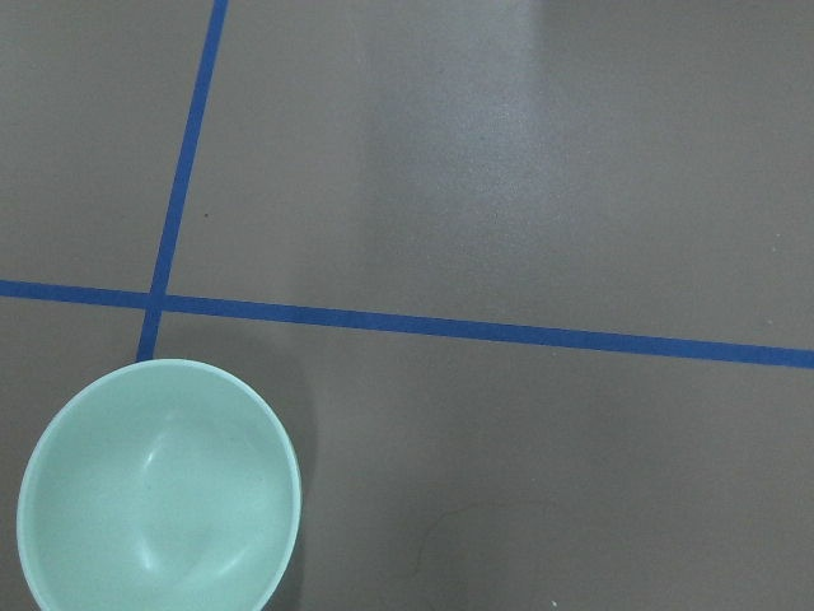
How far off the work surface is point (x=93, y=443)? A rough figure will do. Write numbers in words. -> Four centimetres
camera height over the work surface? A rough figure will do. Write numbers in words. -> Thirty-three centimetres
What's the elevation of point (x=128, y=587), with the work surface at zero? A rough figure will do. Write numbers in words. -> Two centimetres
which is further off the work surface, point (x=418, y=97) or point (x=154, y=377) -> Point (x=154, y=377)
